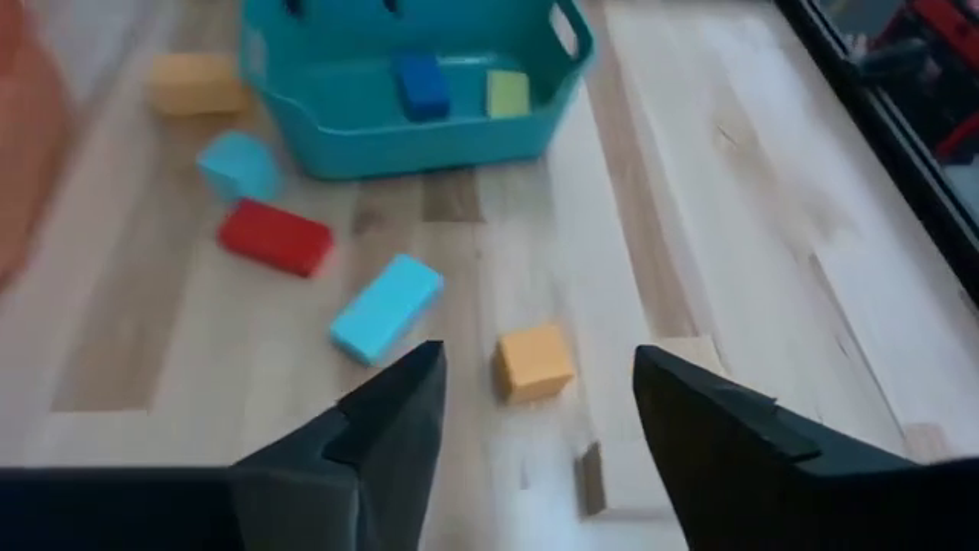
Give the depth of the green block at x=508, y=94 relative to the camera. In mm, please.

367 mm

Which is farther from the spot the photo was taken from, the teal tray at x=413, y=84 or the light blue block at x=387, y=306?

the teal tray

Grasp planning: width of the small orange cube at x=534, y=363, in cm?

4.2 cm

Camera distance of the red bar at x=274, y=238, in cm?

28.1 cm

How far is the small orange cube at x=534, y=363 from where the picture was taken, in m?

0.241 m

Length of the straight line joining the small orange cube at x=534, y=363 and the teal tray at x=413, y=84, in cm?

22.8 cm

